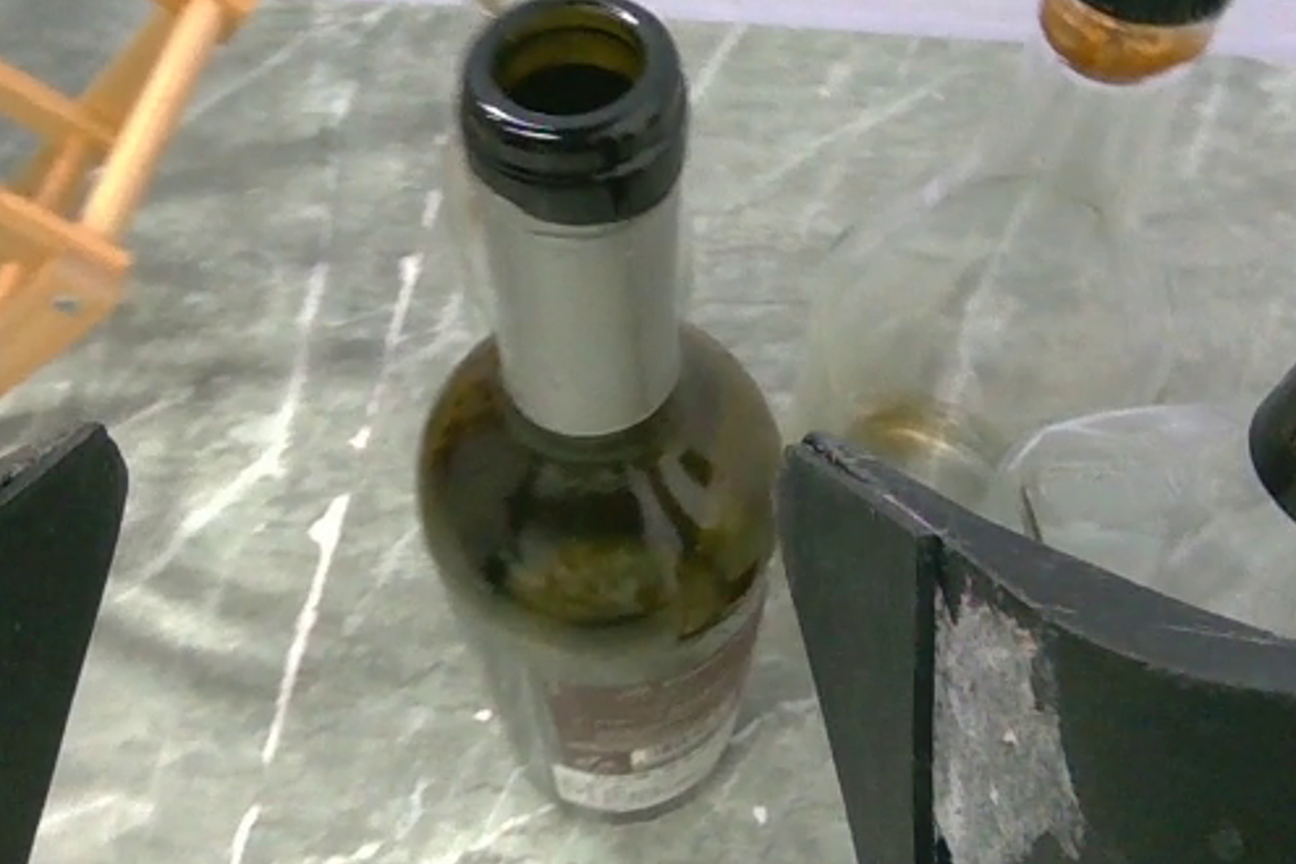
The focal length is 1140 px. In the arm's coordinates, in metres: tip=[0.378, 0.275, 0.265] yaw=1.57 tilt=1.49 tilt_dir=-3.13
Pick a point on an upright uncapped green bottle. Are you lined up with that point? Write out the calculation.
Upright uncapped green bottle: at (603, 509)
Spot straight below the gripper: (530, 727)
Offset right in the image ≈ 0.019 m
Offset up in the image ≈ 0.018 m
Image right, in the arm's axes = (cos(yaw), sin(yaw)) = (cos(1.57), sin(1.57)) = (0.001, 1.000)
Image up, in the arm's axes = (-sin(yaw), cos(yaw)) = (-1.000, 0.001)
Move = offset right * image right + offset up * image up = 0.019 * (0.001, 1.000) + 0.018 * (-1.000, 0.001) = (-0.018, 0.019) m
New position = tip + move = (0.378, 0.275) + (-0.018, 0.019) = (0.360, 0.294) m
Distance to move = sqrt((-0.018)^2 + 0.019^2) = 0.026 m
Lined up (within 0.02 m)? 0.026 >= 0.02, so no
